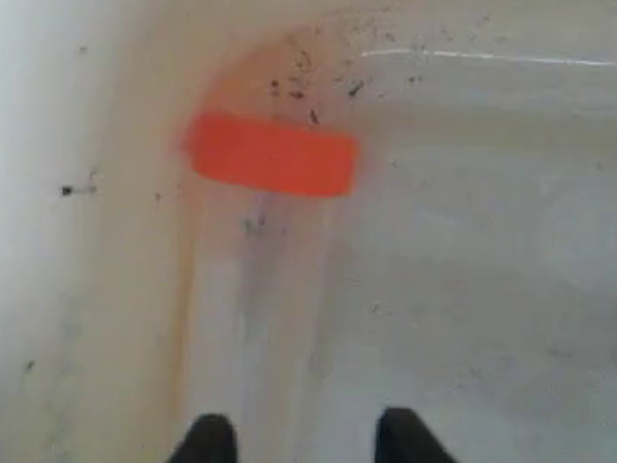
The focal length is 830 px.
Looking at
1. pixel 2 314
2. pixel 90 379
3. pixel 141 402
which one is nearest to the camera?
pixel 2 314

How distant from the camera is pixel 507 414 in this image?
0.188 metres

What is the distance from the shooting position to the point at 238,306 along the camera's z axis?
19.7cm

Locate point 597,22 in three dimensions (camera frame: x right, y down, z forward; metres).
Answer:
(0.057, -0.041, 0.168)

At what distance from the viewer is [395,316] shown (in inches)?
7.52

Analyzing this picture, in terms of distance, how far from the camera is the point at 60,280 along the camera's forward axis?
14.4 cm

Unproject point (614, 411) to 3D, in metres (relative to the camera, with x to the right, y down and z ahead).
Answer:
(0.067, 0.039, 0.183)

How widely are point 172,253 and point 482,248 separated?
0.069 meters

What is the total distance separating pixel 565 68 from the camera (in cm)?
17.8

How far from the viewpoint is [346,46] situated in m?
0.184

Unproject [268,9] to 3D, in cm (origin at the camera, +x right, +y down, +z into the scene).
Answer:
(-0.8, -4.2, 16.1)

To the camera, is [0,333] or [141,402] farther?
[141,402]

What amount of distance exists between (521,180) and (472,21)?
3.6cm

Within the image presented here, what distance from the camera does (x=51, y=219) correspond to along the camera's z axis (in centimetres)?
13.8

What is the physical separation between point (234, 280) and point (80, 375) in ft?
0.159

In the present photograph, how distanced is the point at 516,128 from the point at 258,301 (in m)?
0.070

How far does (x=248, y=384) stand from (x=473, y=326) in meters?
0.055

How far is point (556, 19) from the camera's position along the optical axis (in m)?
0.169

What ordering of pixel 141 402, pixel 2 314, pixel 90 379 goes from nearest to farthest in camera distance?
pixel 2 314 → pixel 90 379 → pixel 141 402

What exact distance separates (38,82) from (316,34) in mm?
76

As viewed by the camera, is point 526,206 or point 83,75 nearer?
point 83,75

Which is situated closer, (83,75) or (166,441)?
(83,75)

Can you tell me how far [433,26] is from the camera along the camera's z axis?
0.587 feet
